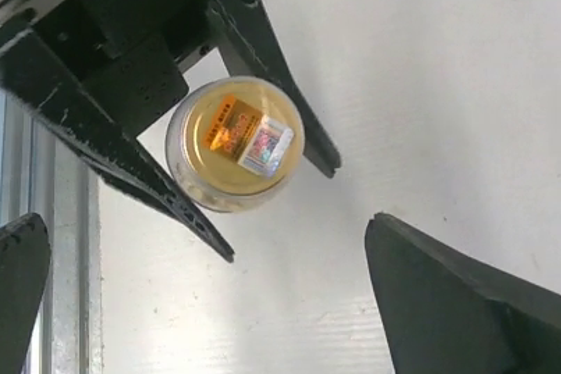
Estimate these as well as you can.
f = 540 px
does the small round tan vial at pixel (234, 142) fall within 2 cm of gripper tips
no
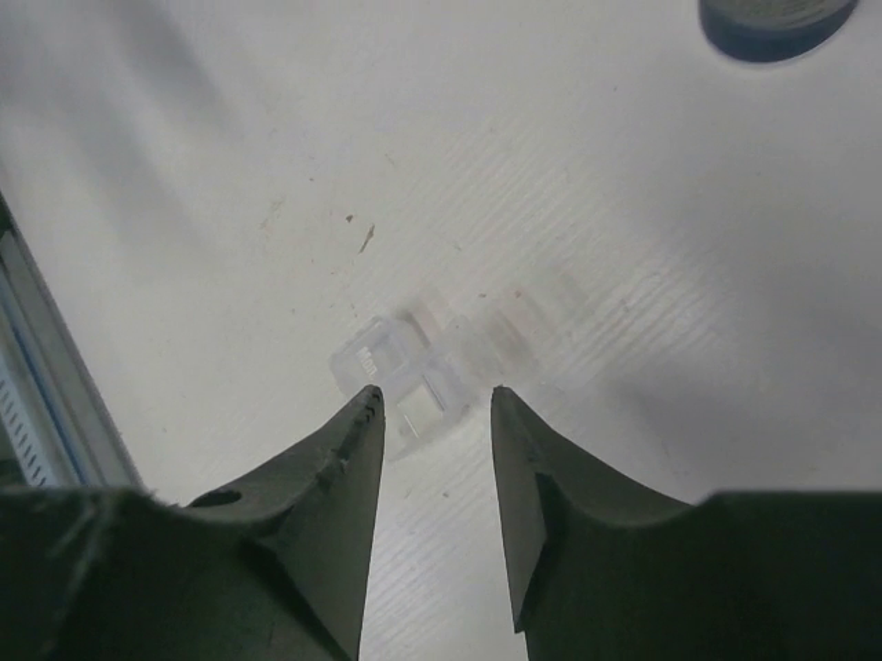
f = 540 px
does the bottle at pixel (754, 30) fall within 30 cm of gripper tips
yes
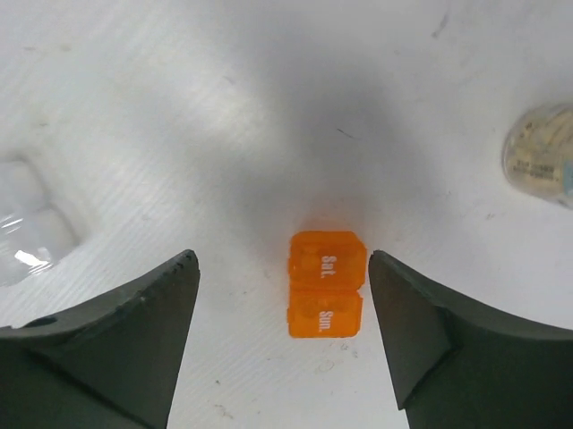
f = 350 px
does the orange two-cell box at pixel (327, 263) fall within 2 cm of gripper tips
no
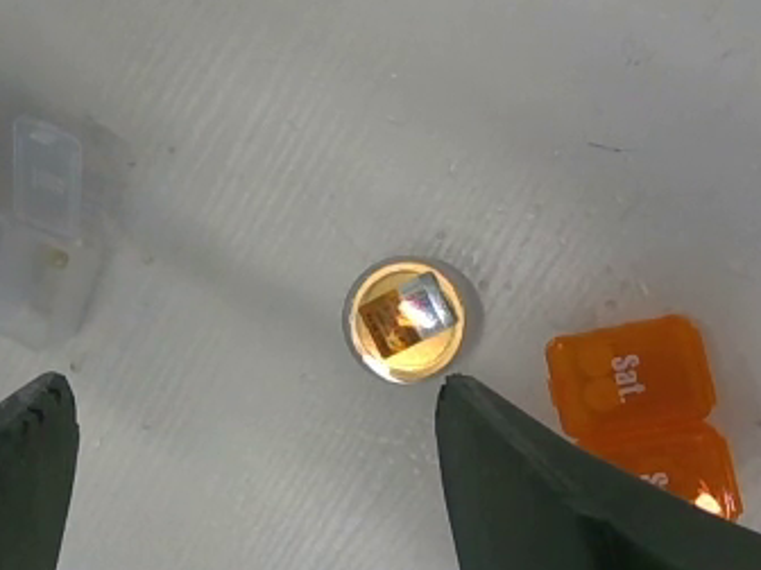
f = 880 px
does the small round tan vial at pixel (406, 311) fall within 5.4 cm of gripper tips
no
